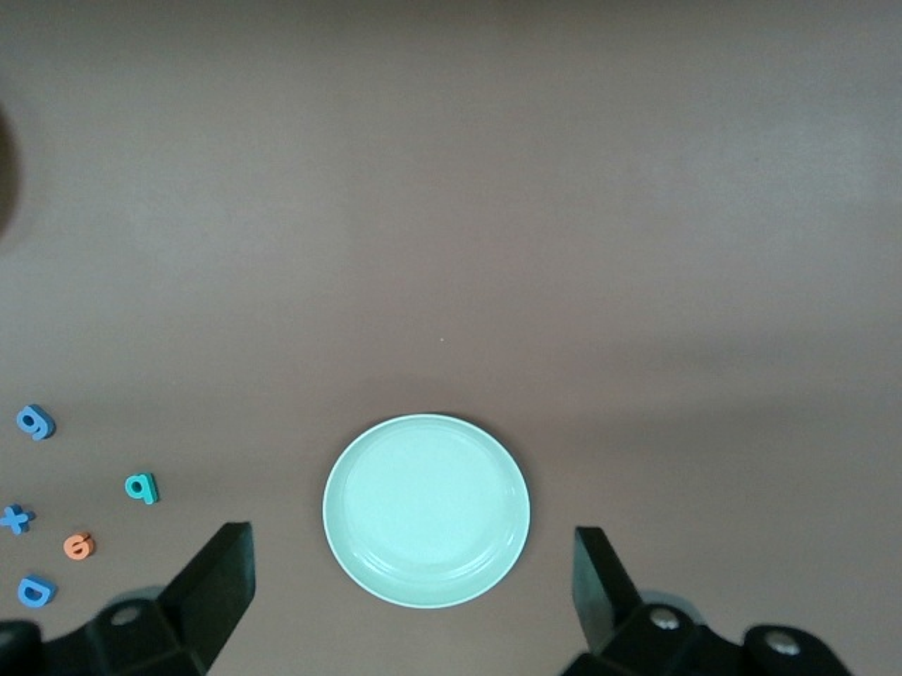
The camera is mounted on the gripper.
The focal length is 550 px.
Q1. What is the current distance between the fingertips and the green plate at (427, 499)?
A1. Approx. 39.1 centimeters

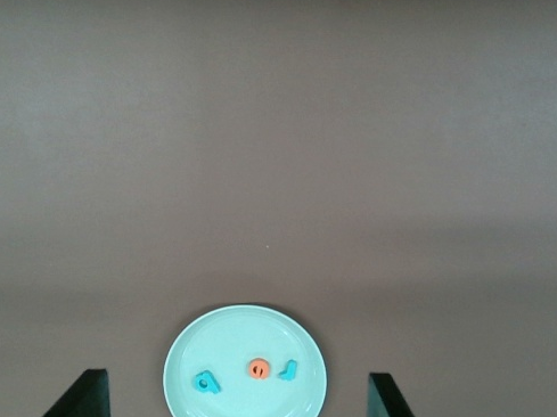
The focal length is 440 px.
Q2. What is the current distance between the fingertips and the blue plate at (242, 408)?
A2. Approx. 43.7 centimeters

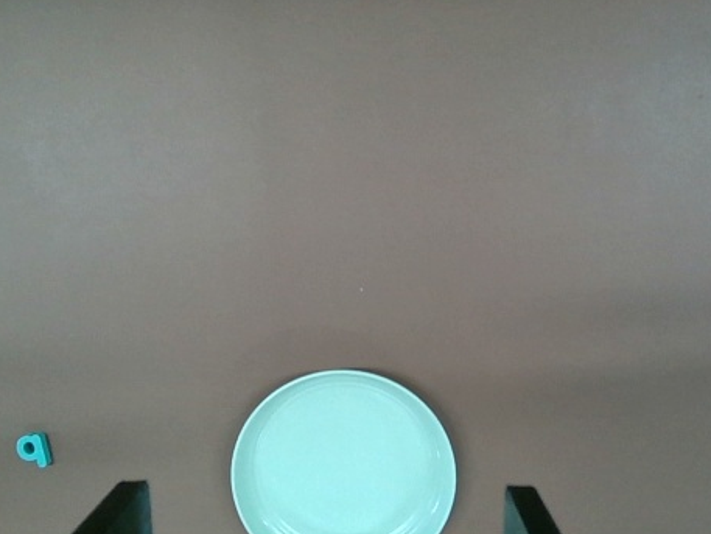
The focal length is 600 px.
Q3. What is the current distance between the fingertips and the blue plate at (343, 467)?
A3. Approx. 40.3 centimeters

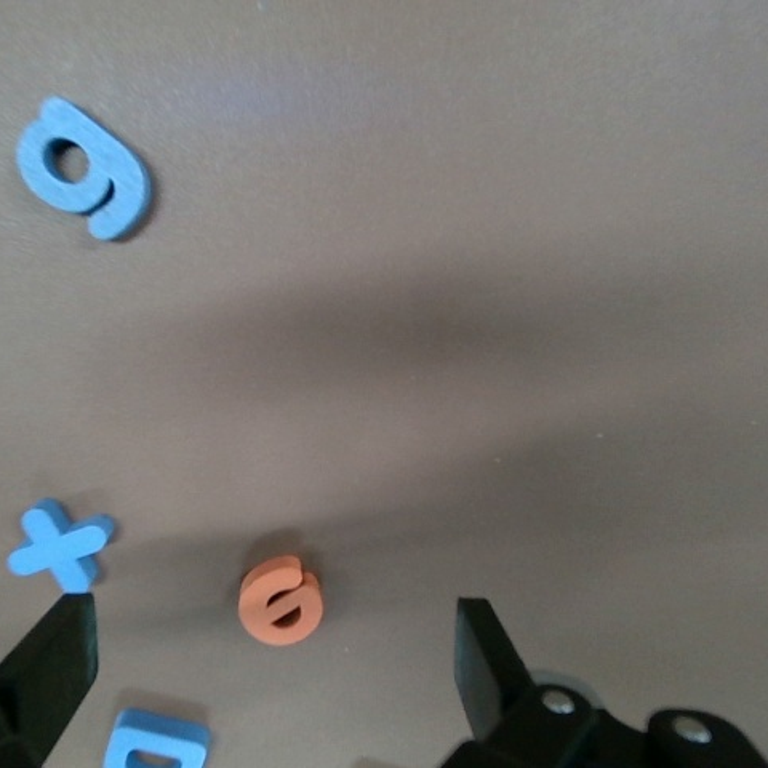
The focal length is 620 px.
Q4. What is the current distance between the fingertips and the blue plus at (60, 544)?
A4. Approx. 6.9 centimeters

